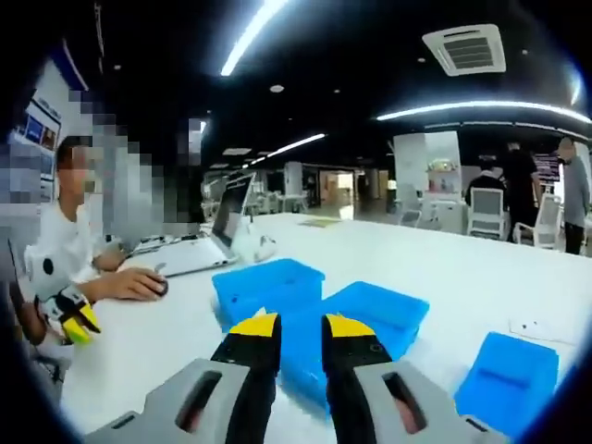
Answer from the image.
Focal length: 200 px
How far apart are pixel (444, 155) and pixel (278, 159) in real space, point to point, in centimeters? It comes to 372 centimetres.
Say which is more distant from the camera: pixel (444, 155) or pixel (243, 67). I'd go with pixel (444, 155).
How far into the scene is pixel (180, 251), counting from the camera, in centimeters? Its depth is about 62 centimetres.
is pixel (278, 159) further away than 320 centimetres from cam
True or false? True.
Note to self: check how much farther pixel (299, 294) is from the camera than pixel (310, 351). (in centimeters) Around 8 centimetres, I think.
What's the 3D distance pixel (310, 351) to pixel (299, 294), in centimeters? Approximately 10 centimetres.
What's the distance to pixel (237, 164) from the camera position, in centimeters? 457 centimetres or so.
